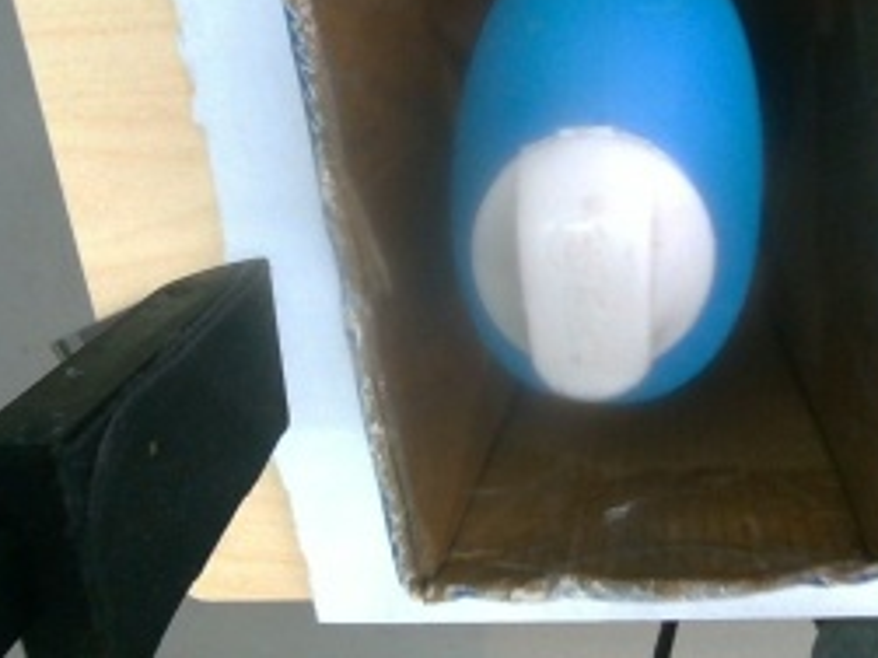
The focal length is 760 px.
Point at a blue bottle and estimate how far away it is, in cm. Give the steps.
Location: (662, 85)
Opposite edges: (456, 166), (760, 166)
Size in the image = 760 − 456 = 304 px
Physical size ≈ 5.0 cm
Distance = focal length × physical size / size in the image = 760 × 5.0 / 304 = 12.5 cm
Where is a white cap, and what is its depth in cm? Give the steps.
Location: (592, 236)
Opposite edges: (506, 168), (677, 339)
Size in the image = √((677 − 506)² + (339 − 168)²) = 242 px
Physical size ≈ 3.1 cm
Distance = focal length × physical size / size in the image = 760 × 3.1 / 242 = 9.7 cm
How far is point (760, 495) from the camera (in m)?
0.17
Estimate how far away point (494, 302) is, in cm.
10.2
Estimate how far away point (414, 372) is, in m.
0.16
